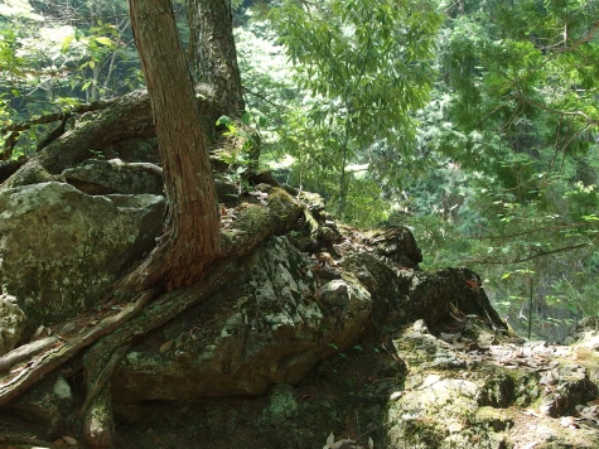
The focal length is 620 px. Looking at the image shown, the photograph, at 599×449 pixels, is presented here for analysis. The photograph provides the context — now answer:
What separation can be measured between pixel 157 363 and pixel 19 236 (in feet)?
3.95

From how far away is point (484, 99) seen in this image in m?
8.10

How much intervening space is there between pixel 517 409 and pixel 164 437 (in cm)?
228

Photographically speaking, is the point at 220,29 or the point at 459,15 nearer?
the point at 220,29

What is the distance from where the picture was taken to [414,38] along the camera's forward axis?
21.0 feet

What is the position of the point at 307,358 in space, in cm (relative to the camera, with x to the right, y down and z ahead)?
(5, 90, 411)

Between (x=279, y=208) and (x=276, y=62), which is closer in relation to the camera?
(x=279, y=208)

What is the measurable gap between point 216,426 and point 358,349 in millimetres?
1242

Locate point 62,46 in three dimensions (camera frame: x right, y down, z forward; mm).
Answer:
(-1562, -1173, 4084)

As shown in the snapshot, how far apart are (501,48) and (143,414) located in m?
5.38

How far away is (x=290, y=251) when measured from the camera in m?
4.46

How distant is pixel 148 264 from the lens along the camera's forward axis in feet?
12.4

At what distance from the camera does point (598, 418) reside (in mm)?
4007

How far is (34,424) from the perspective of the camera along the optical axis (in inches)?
126

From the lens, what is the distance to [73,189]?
13.2 feet

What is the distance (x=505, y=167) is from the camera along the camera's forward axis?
7.61 metres

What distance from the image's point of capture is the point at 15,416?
318 cm

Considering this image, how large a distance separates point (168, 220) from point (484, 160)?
5680 millimetres

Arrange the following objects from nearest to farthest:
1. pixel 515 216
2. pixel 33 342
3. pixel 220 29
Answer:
pixel 33 342, pixel 220 29, pixel 515 216

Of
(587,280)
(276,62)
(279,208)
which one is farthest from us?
(276,62)

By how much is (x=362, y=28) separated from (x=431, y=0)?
8.85 metres

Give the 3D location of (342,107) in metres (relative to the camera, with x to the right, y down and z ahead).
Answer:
(0.48, -1.32, 7.09)

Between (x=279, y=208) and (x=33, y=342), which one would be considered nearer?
(x=33, y=342)
